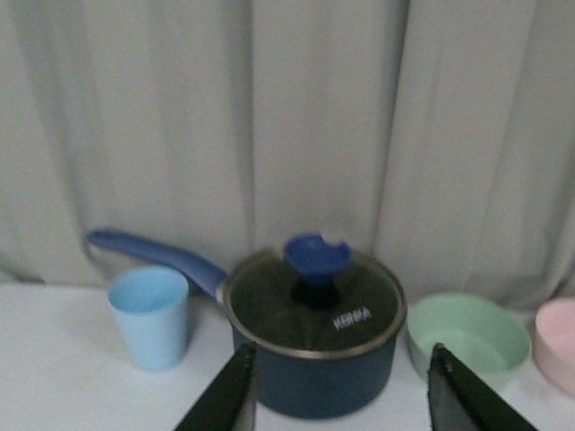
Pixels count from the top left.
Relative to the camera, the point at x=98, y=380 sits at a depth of 0.486 m.
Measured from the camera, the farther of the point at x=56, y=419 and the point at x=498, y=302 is the point at x=498, y=302.
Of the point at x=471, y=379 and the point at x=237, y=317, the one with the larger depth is the point at x=237, y=317.
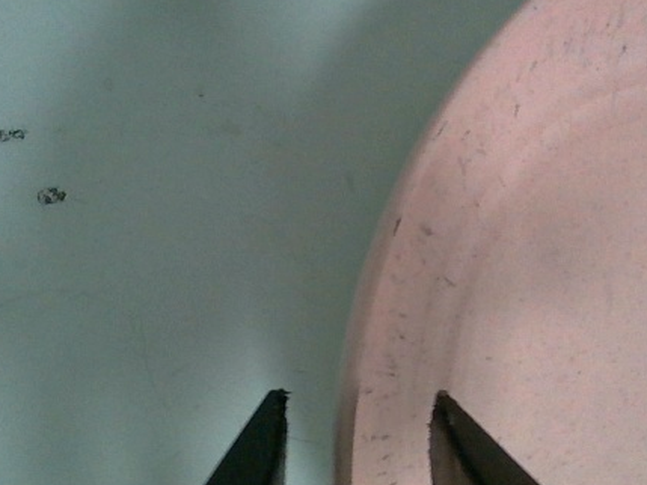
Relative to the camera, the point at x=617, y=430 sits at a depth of 0.156 m.
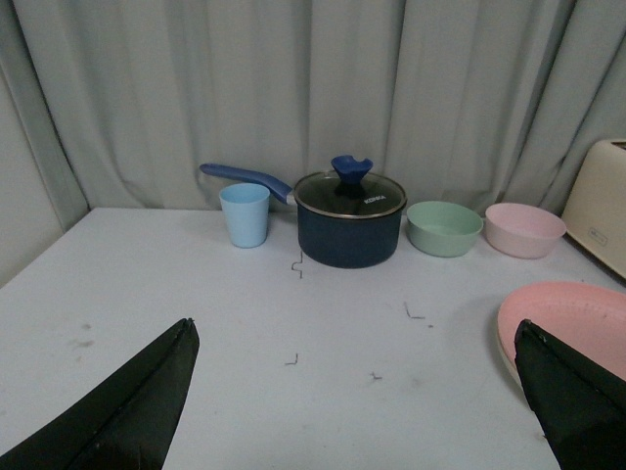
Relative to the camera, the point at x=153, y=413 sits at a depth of 0.079 m.
